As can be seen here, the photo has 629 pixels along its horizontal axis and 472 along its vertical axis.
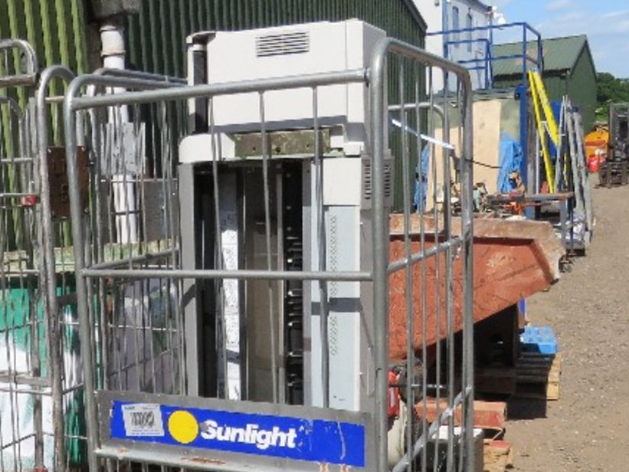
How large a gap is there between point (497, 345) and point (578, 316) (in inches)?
154

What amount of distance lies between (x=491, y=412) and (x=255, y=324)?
3724 mm

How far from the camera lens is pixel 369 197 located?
9.00 feet

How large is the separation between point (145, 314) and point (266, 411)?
4.69 feet

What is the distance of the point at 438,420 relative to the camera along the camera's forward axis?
10.9 ft

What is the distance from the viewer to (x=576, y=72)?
131ft

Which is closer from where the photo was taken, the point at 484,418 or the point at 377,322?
the point at 377,322

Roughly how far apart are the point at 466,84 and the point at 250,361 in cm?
145

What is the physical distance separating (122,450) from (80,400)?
4.36ft

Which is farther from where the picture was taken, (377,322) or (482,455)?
(482,455)

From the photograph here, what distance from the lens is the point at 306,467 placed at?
261 centimetres

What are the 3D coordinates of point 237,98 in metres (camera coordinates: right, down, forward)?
(-0.25, -0.44, 2.94)

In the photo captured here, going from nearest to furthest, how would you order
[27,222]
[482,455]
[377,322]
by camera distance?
[377,322], [27,222], [482,455]

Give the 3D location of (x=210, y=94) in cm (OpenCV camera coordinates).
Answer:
(-32, -42, 272)

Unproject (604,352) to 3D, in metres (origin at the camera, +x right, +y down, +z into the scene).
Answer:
(2.88, 1.21, 9.65)

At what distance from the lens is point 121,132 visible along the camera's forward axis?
12.9 feet

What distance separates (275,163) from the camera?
294 cm

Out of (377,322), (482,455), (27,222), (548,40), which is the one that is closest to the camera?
(377,322)

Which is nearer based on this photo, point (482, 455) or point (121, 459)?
point (121, 459)

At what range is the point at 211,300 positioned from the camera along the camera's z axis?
3.04 metres

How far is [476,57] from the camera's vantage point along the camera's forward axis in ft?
77.9

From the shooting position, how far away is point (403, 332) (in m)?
6.34

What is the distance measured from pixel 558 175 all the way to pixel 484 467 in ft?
42.6
